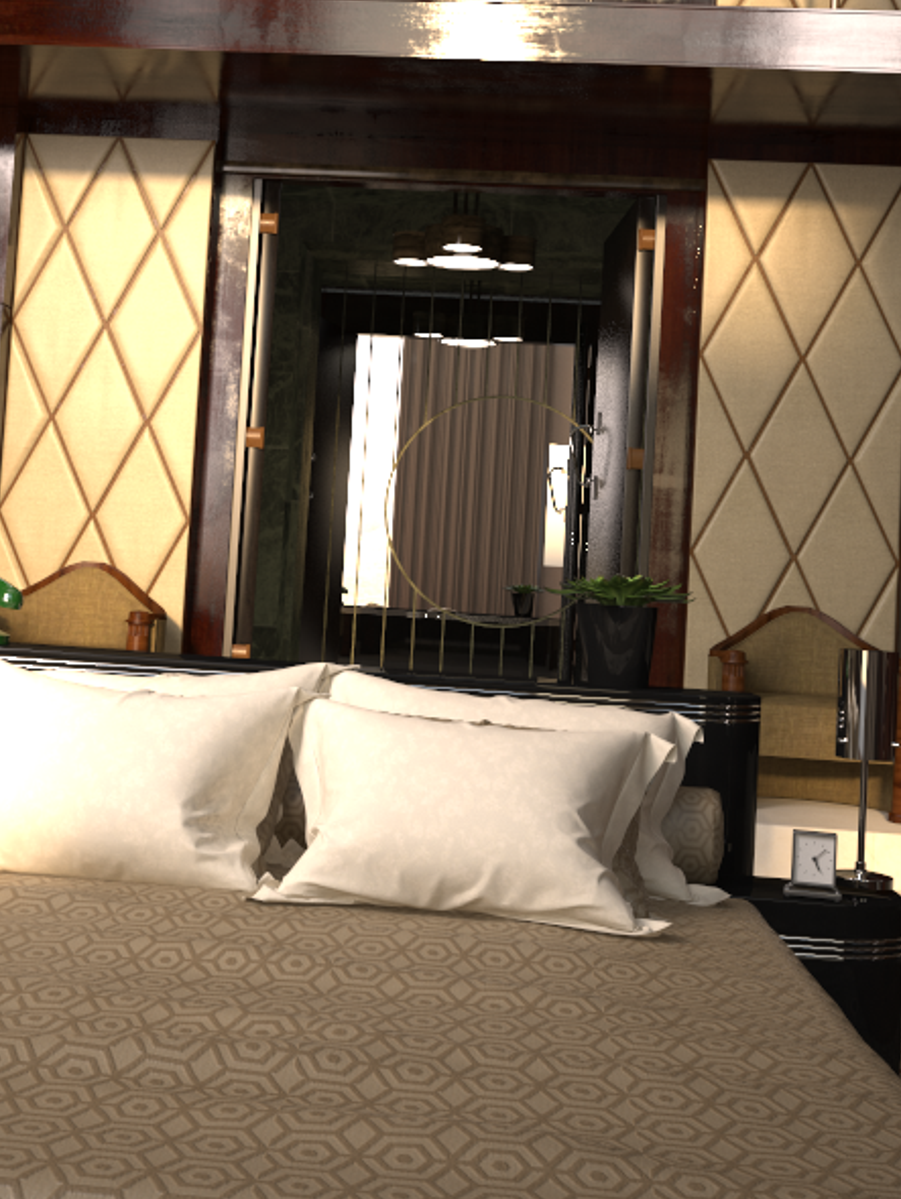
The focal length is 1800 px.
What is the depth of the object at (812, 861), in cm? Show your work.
Edge pixels: (812, 829), (812, 899)
Real span ~ 11.1 cm
Span in the image = 899 - 829 = 70 px
Depth = focal length * real span / span in the image = 1800 * 11.1 / 70 = 285.4 cm
